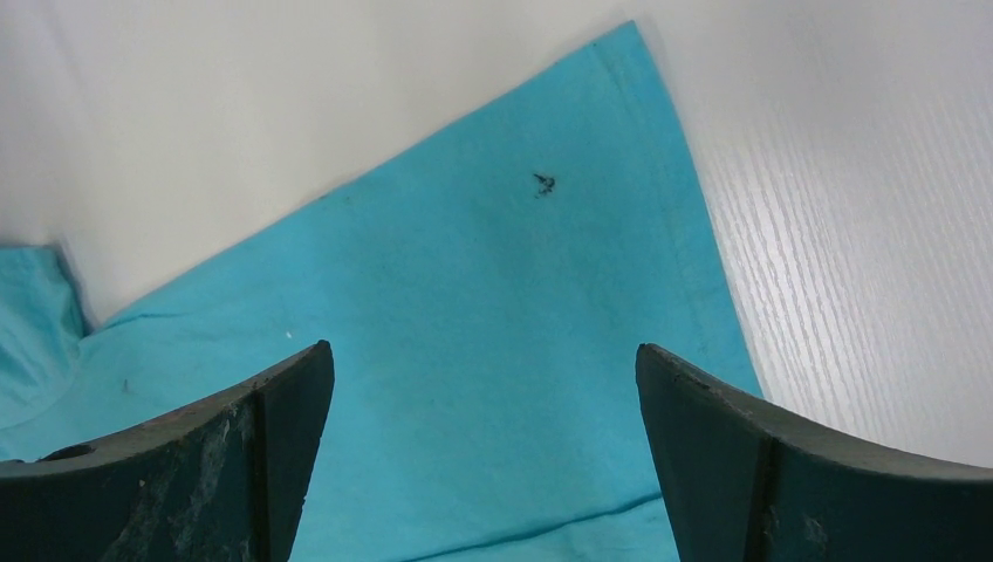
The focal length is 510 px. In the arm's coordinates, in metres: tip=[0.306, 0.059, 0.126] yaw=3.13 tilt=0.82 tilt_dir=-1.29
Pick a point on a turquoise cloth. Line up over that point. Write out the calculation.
Turquoise cloth: pixel (484, 272)
Going straight down, the gripper lands at: (552, 306)
Error right in the picture ≈ -0.035 m
Error up in the picture ≈ 0.017 m
Picture right, in the arm's axes = (cos(yaw), sin(yaw)) = (cos(3.13), sin(3.13)) = (-1.000, 0.012)
Picture up, in the arm's axes = (-sin(yaw), cos(yaw)) = (-0.012, -1.000)
Move = error right · picture right + error up · picture up = -0.035 · (-1.000, 0.012) + 0.017 · (-0.012, -1.000) = (0.035, -0.017) m
Goal = tip + move = (0.306, 0.059) + (0.035, -0.017) = (0.341, 0.042) m
Distance to move = √(0.035² + (-0.017)²) = 0.039 m
Already lined up (within 0.02 m)? 0.039 ≥ 0.02, so no
